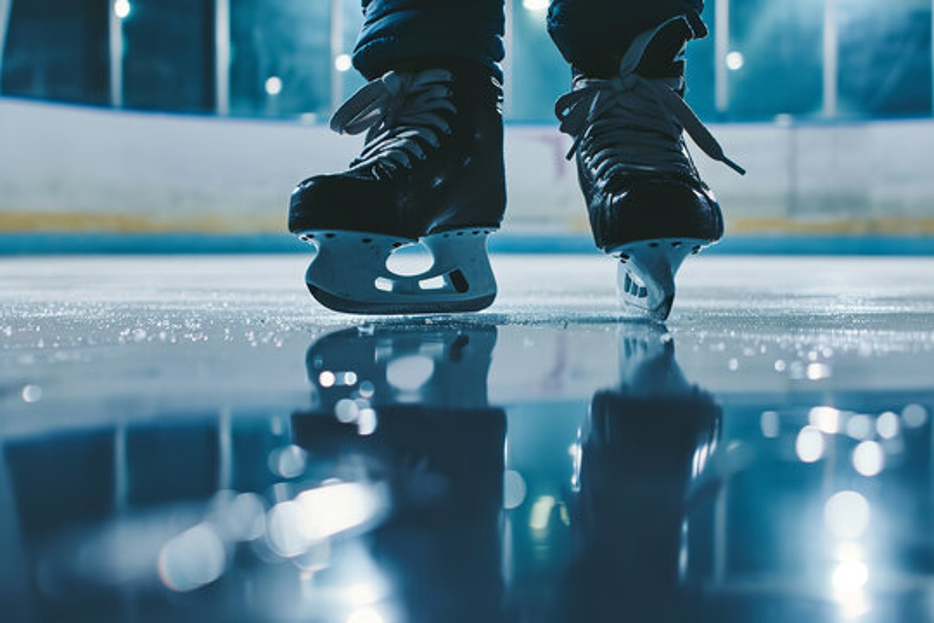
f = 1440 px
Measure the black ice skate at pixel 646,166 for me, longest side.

I'd put the black ice skate at pixel 646,166 at 1.0 ft.

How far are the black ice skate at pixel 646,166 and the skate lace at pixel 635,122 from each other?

That's roughly 0.2 ft.

